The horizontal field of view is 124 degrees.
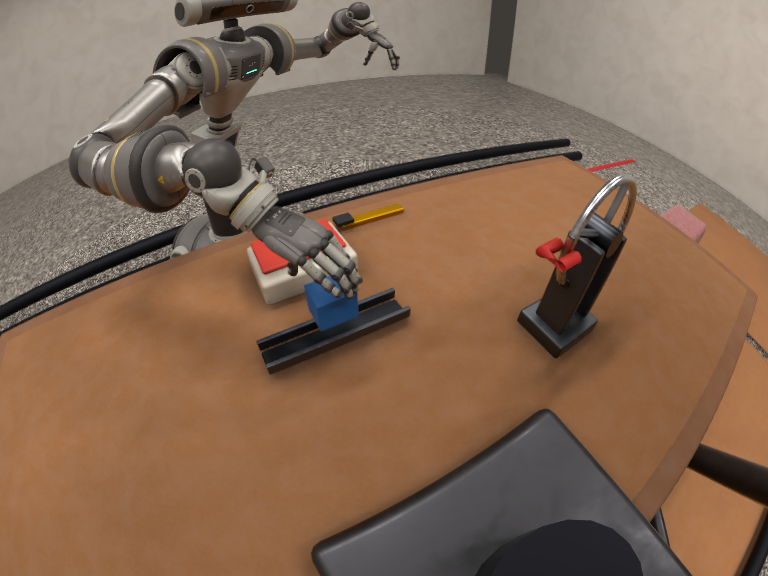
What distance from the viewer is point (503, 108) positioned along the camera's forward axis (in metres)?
4.729

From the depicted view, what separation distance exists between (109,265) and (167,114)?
1598 mm

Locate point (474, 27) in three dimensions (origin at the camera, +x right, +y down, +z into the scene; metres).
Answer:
(2.016, -5.803, 6.220)

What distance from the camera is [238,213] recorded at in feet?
1.204

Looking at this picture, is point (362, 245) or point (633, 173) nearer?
point (362, 245)

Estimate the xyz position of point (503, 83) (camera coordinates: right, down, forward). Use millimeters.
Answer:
(2610, -4467, 6540)

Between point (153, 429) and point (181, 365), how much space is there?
0.387 ft

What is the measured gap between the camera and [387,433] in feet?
1.426

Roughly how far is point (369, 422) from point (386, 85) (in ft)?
20.749

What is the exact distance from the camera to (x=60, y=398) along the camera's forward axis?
416 millimetres

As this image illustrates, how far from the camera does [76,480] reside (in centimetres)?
32.5

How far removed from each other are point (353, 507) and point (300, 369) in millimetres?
217

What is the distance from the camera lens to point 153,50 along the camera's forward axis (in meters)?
3.787

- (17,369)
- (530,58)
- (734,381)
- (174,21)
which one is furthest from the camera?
(530,58)

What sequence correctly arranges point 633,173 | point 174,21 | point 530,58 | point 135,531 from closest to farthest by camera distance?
1. point 135,531
2. point 633,173
3. point 174,21
4. point 530,58

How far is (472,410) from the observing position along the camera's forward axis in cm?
45.9

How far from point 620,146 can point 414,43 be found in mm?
4452

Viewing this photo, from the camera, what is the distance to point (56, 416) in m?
0.390

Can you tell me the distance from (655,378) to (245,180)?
0.707m

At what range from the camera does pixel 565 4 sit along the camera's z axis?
4556mm

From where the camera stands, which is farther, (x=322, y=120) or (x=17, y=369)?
(x=322, y=120)

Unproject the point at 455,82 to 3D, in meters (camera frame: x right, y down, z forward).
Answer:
(1.412, -4.057, 6.083)

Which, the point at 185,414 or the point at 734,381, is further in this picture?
the point at 734,381
